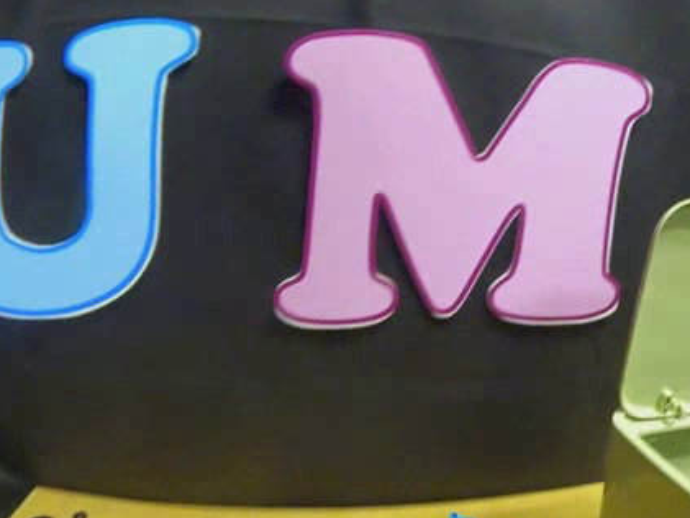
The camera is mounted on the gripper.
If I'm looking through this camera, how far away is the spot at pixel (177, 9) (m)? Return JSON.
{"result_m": 0.418}
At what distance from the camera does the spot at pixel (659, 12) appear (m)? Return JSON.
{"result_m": 0.434}
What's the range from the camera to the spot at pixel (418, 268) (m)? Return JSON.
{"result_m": 0.466}
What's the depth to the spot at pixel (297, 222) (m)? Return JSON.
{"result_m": 0.461}
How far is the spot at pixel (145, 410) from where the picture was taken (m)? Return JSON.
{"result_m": 0.515}
